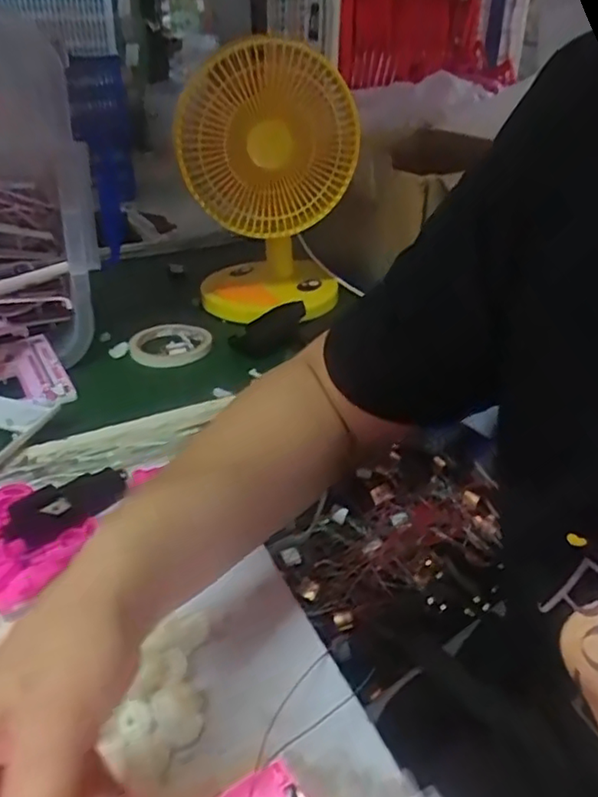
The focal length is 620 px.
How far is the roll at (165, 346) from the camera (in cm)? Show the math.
Edge pixels: (128, 345), (212, 345)
Actual size ≈ 10.4 cm
Size in the image = 212 − 128 = 84 px
Distance = focal length × actual size / size in the image = 620 × 10.4 / 84 = 76.8 cm
